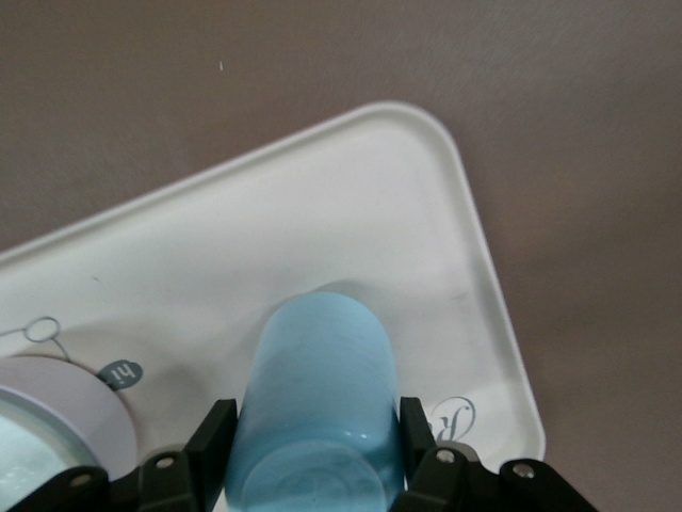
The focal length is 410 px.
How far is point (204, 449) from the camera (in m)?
0.122
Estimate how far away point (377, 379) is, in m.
0.150
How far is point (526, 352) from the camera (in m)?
0.220
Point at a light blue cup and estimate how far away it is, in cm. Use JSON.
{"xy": [315, 447], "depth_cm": 11.6}
